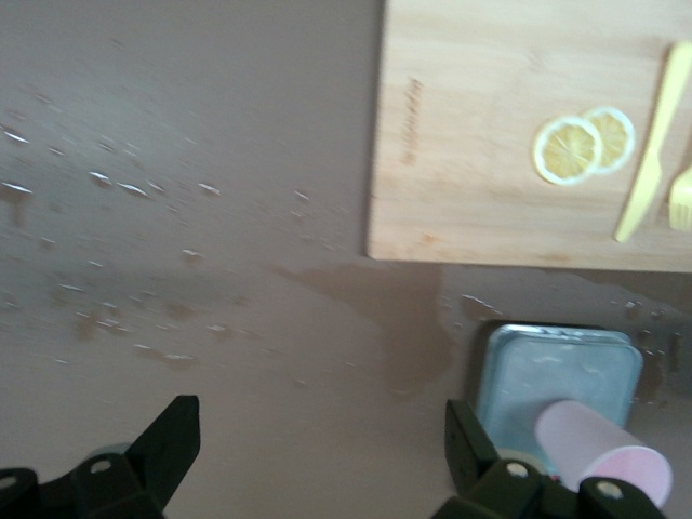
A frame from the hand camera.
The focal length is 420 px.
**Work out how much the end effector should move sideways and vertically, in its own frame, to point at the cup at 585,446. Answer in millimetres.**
right by 200 millimetres, then down by 99 millimetres

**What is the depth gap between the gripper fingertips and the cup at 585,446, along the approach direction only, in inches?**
approximately 6.4 inches

